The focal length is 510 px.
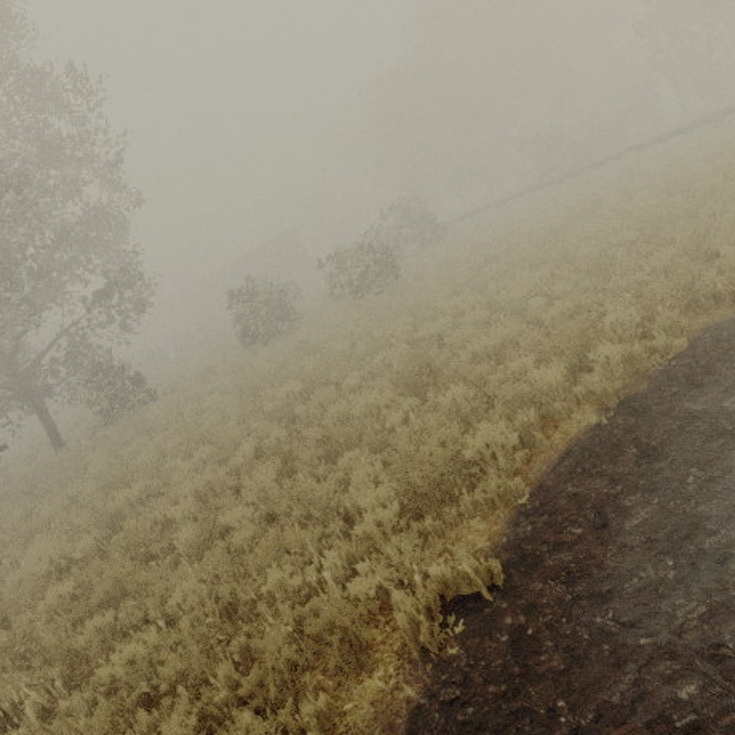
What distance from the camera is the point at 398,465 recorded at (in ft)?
20.6

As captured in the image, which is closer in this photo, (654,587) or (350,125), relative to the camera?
(654,587)

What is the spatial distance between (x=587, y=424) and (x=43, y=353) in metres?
19.0

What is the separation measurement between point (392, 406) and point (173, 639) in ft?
15.8

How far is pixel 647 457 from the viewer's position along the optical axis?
5194mm

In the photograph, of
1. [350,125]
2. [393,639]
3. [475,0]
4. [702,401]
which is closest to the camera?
[393,639]

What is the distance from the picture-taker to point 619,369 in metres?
6.57

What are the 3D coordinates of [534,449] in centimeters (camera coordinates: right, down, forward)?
(198, 97, 617)

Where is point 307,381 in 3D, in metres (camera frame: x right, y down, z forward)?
(-1.43, 0.30, 11.98)

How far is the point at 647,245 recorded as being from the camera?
10.6 metres

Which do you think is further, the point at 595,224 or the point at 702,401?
the point at 595,224

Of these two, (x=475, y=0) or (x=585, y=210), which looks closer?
(x=585, y=210)

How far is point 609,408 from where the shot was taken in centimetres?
630

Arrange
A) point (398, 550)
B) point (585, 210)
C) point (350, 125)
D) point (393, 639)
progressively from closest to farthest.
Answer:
point (393, 639)
point (398, 550)
point (585, 210)
point (350, 125)

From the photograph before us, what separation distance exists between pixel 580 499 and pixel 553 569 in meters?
0.92

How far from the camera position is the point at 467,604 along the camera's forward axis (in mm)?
4458
